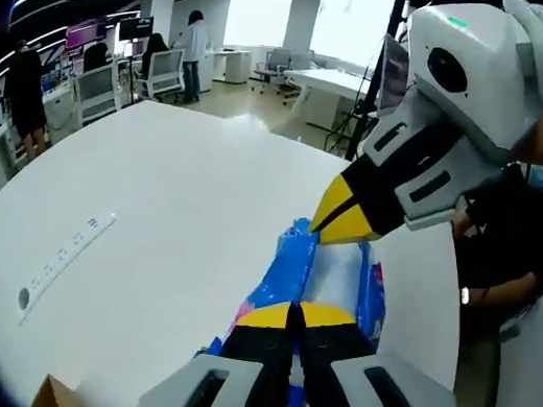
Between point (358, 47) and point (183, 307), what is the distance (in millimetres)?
4830

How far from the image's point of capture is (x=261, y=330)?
0.08 meters

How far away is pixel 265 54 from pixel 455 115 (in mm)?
5151

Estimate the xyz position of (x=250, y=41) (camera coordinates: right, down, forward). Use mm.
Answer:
(-614, -3744, 4109)

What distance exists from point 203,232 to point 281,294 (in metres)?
0.21

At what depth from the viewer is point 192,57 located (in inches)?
99.32

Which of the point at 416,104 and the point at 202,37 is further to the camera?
the point at 202,37

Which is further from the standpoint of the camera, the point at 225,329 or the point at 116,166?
the point at 116,166

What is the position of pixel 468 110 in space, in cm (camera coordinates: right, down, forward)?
(7.9, -3.9, 5.7)

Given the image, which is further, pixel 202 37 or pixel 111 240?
pixel 202 37

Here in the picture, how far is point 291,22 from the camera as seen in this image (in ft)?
11.67

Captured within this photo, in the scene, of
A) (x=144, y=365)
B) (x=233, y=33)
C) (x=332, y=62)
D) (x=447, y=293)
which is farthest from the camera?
(x=233, y=33)

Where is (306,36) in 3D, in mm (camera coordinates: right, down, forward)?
(618, -3532, 3634)

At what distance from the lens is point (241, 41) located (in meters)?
4.17

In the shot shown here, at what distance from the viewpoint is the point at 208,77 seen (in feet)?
11.47

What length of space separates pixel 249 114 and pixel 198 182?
278.4 cm

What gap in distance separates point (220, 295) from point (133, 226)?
0.18m

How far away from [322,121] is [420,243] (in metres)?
2.50

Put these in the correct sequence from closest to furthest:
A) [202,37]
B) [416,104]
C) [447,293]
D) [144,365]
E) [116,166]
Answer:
1. [416,104]
2. [144,365]
3. [447,293]
4. [116,166]
5. [202,37]

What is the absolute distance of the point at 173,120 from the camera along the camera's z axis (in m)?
0.62

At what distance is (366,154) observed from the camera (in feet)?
0.43

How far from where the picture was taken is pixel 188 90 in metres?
2.96

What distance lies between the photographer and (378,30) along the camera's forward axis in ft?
9.69
